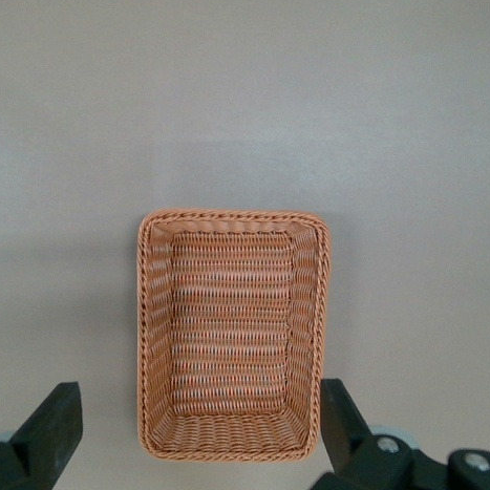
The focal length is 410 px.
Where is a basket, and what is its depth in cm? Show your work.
Location: (233, 280)
Edge pixels: (233, 211), (233, 460)
Apparent span = 460 - 211 = 249 px
Actual span ~ 33.6 cm
Depth = focal length * actual span / apparent span = 410 * 33.6 / 249 = 55.3 cm
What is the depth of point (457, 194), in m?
0.571
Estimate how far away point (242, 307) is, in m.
0.585
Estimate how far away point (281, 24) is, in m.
0.544
